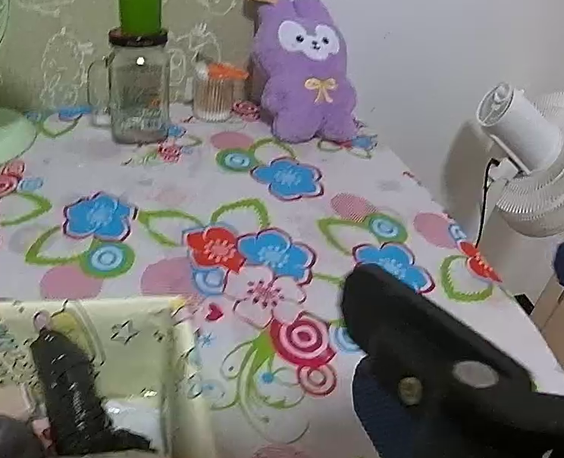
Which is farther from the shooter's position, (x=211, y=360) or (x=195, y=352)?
(x=211, y=360)

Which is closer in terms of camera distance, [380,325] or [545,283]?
[380,325]

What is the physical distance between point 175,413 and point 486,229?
1.12 meters

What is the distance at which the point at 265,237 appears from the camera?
444 millimetres

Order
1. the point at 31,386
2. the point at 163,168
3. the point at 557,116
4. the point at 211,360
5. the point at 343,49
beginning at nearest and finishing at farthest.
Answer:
1. the point at 31,386
2. the point at 211,360
3. the point at 163,168
4. the point at 343,49
5. the point at 557,116

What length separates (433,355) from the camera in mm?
81

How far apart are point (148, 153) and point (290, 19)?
27.6 cm

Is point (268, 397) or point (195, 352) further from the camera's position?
point (268, 397)

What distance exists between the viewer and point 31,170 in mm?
482

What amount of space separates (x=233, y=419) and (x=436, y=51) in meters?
0.73

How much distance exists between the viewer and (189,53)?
0.65 metres

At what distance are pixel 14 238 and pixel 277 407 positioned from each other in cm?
28.5

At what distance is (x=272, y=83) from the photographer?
23.80 inches

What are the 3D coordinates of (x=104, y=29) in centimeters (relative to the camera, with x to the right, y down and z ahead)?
(-24.0, -28.7, 58.3)

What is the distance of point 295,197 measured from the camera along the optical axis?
50.9 centimetres

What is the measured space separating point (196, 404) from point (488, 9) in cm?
86.6

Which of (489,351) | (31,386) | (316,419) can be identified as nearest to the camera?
(489,351)

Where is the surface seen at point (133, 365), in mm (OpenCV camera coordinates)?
(-81, 77, 244)

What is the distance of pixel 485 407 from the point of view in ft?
0.20

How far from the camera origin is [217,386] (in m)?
0.30

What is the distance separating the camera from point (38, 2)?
52.5 centimetres

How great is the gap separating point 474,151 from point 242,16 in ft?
1.93

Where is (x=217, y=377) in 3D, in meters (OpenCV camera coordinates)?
(-0.041, 0.103, 0.311)
